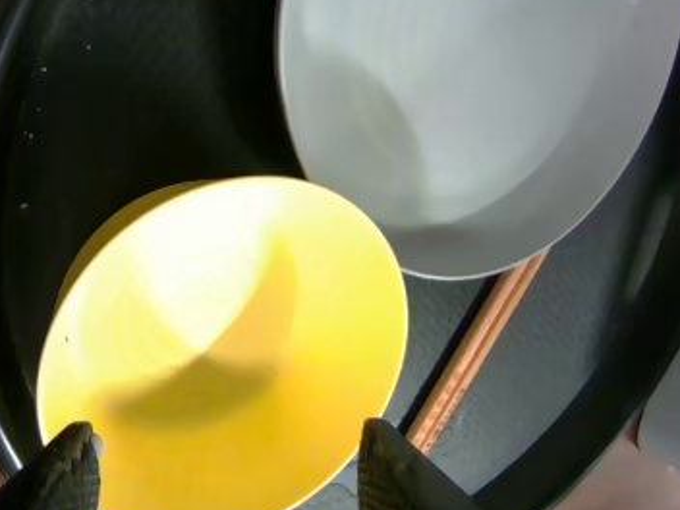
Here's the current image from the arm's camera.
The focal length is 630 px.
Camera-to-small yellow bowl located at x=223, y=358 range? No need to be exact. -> 0.23 metres
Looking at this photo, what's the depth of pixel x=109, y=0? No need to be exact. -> 0.18 metres
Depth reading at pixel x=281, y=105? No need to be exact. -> 0.22 metres
